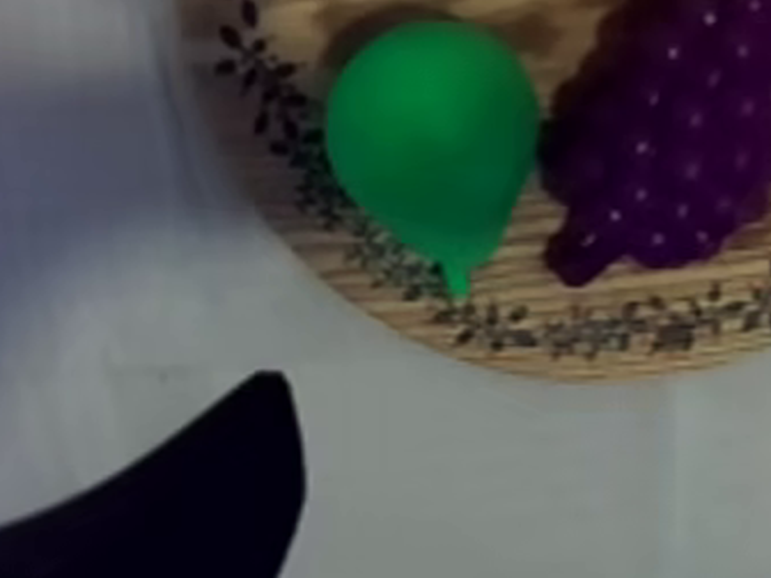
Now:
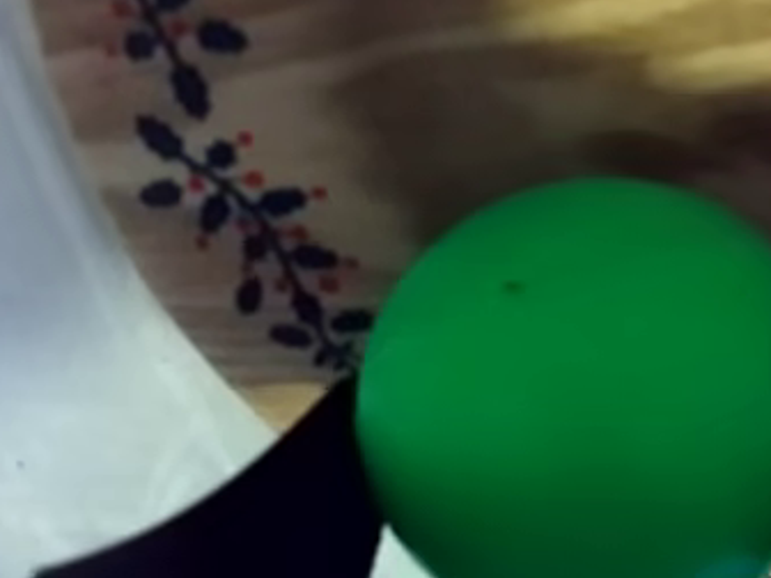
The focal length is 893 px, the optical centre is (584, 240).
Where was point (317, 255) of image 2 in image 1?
[298, 99]
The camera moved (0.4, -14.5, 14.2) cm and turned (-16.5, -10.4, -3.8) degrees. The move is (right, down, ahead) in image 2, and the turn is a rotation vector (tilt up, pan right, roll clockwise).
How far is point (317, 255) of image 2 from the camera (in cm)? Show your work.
Match in image 1: (298, 99)
Lens distortion: too large to triangulate
Depth ≈ 14.9 cm
